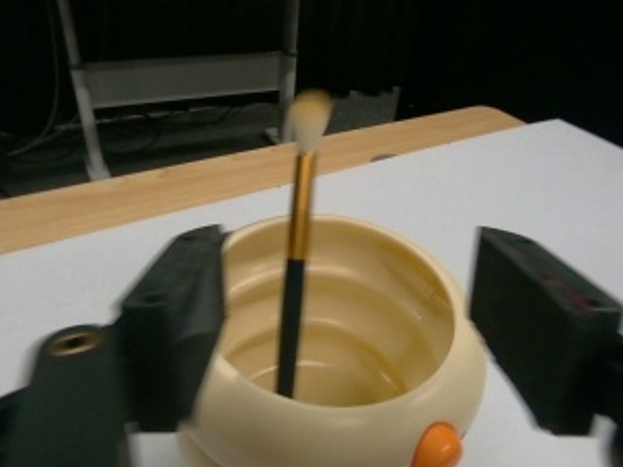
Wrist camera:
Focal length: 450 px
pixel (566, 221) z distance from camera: 377 mm
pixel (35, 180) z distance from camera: 1590 mm
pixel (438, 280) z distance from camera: 150 mm
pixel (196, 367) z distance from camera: 77 mm
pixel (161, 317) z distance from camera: 67 mm
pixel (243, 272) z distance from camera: 173 mm
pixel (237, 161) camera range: 437 mm
